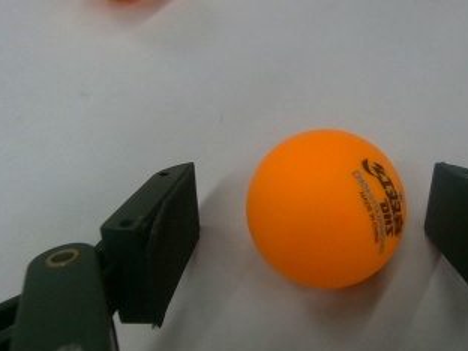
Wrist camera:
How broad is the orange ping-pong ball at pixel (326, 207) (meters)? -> Approx. 0.036 m.
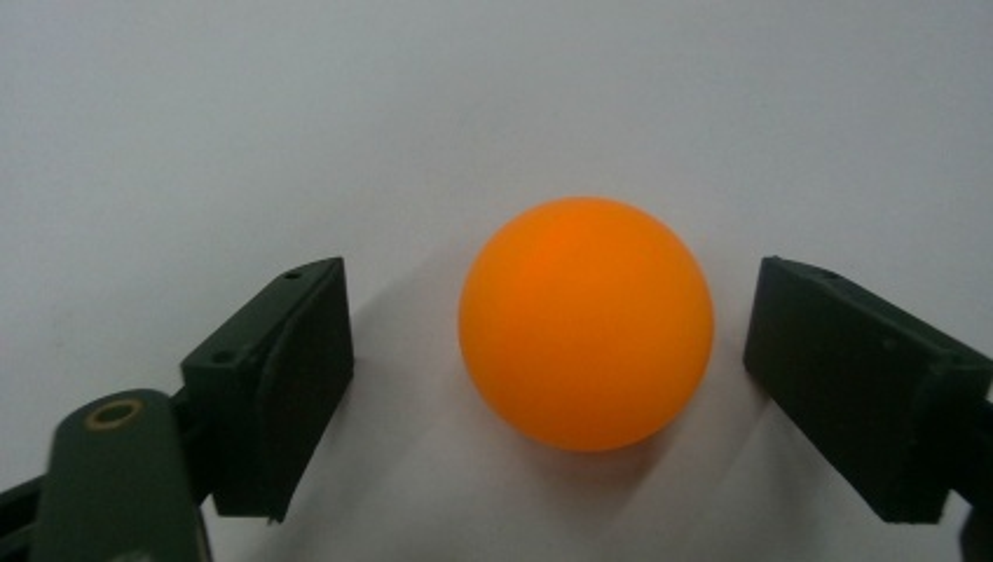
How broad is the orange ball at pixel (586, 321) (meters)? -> Approx. 0.037 m.
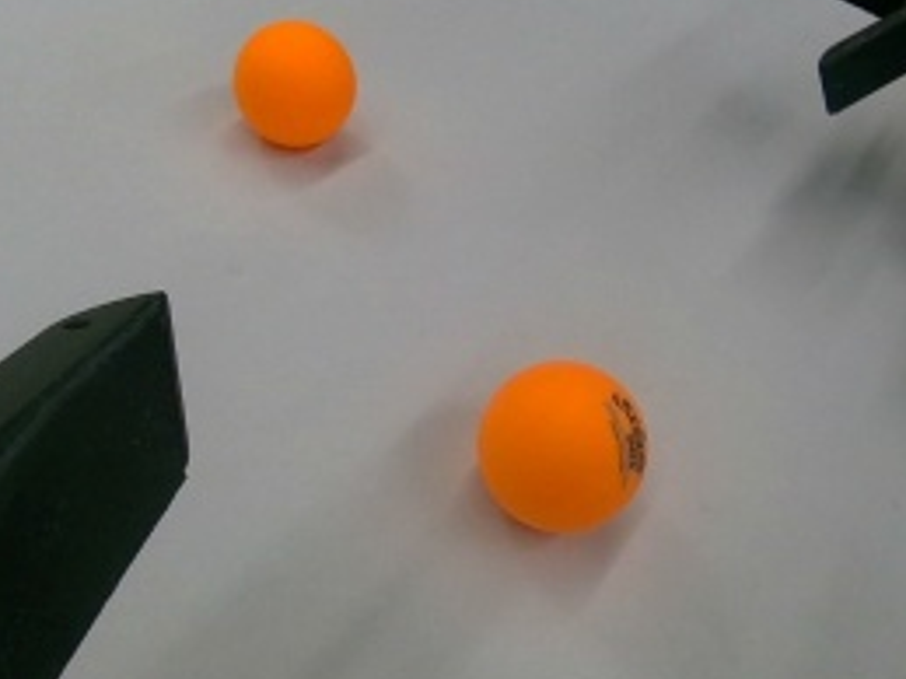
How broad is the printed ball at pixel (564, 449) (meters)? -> Approx. 0.038 m.
